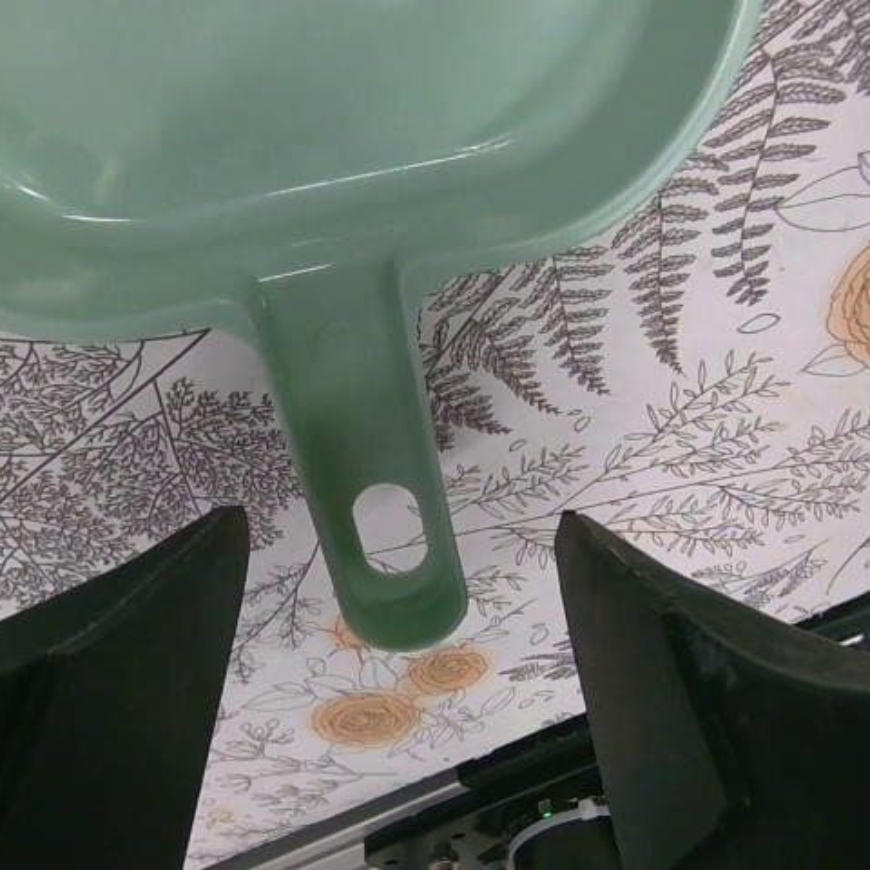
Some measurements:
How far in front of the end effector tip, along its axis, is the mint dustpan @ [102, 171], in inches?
1.5in.
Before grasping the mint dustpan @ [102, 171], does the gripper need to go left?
Yes.
